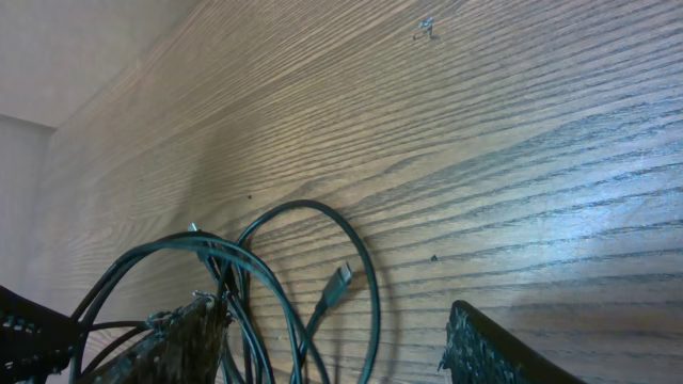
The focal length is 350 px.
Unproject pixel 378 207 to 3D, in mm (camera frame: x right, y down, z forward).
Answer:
(23, 10, 206)

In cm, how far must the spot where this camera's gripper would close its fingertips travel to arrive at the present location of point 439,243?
10.0

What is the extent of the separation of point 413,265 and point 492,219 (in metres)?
0.048

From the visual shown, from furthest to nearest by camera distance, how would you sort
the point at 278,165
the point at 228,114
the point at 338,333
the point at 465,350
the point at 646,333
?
the point at 228,114, the point at 278,165, the point at 338,333, the point at 646,333, the point at 465,350

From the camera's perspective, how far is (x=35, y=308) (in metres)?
0.193

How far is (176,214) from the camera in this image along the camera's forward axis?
0.359m

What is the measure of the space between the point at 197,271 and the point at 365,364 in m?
0.192

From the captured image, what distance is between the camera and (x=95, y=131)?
0.591 metres

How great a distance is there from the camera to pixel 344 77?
24.0 centimetres

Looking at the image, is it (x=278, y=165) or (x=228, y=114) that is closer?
(x=278, y=165)

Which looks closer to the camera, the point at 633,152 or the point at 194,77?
the point at 633,152

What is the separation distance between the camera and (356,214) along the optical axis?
0.706 feet

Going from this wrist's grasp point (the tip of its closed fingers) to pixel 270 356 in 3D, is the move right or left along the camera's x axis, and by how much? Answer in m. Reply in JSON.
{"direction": "left", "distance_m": 0.048}

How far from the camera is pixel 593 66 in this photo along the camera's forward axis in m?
0.149

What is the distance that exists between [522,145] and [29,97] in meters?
0.839

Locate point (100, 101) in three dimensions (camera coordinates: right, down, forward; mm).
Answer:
(-413, -154, 596)

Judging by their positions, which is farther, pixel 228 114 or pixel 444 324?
pixel 228 114

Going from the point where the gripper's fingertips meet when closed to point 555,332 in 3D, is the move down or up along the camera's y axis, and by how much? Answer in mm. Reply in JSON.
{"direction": "down", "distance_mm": 24}

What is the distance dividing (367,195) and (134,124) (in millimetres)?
410

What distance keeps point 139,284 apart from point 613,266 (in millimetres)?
425

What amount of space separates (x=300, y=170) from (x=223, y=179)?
0.099 m

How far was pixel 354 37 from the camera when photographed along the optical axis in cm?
24.0

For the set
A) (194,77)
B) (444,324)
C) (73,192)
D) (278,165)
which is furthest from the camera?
(73,192)

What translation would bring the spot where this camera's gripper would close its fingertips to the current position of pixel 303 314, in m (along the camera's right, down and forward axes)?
(-0.023, 0.047, 0.134)

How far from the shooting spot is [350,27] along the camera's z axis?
0.802 feet

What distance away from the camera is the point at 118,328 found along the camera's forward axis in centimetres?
40.3

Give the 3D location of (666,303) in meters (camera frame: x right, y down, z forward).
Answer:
(0.118, 0.041, 0.124)
